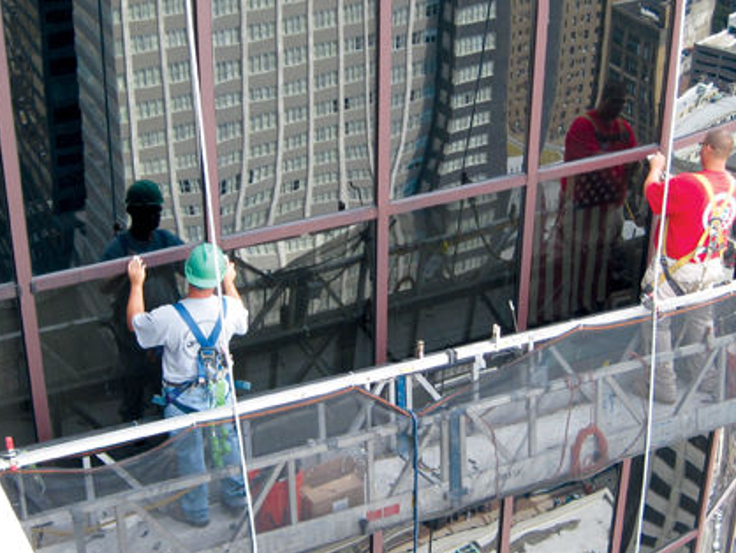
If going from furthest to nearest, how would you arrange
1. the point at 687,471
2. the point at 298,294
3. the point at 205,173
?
1. the point at 687,471
2. the point at 298,294
3. the point at 205,173

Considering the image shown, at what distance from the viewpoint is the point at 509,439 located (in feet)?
27.4

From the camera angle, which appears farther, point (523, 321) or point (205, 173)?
point (523, 321)

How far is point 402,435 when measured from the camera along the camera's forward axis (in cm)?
782

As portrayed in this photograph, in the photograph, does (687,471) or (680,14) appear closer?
(680,14)

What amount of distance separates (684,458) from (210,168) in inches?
247

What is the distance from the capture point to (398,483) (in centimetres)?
795

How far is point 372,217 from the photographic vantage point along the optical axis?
8.17 meters

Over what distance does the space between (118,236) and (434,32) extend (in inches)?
103

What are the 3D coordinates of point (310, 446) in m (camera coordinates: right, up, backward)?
(-0.38, -1.11, -7.51)

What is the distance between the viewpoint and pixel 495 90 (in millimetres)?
8353

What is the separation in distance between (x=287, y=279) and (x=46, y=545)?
2415mm

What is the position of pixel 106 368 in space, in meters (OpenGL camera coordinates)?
(-1.76, -0.62, -7.67)

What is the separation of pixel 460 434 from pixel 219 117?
2.79 metres

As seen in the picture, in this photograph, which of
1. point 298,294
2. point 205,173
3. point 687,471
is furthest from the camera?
point 687,471

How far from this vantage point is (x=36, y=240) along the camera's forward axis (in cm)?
707

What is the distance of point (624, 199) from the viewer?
373 inches

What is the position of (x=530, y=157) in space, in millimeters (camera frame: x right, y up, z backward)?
(1243, 908, -8651)

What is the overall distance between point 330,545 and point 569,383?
2110mm

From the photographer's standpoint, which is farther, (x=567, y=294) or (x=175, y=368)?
(x=567, y=294)

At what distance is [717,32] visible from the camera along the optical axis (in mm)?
9630

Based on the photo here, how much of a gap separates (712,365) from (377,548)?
3.02 metres

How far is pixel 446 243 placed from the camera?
28.4 ft
